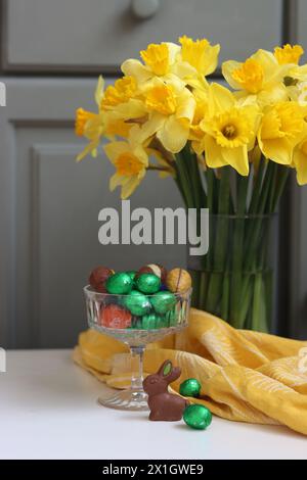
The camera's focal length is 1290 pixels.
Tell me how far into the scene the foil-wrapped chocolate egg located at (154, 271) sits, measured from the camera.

The foil-wrapped chocolate egg located at (154, 271) has a depth from the camera of 1238 mm.

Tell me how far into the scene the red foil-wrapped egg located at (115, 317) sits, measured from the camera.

The red foil-wrapped egg located at (115, 317) has a depth from the camera of 1195 mm.

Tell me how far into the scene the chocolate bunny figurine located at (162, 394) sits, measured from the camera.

The chocolate bunny figurine located at (162, 394) has a depth from the camera of 1180 mm.

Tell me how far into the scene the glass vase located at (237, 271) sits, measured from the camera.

The glass vase located at (237, 271) has a depth from the camera of 1314 mm.

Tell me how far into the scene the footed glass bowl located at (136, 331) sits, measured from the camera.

The footed glass bowl located at (136, 331) has a depth from the camera of 1196 mm.

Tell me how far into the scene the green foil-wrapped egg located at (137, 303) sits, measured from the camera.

The green foil-wrapped egg located at (137, 303) has a depth from the camera of 1184 mm.

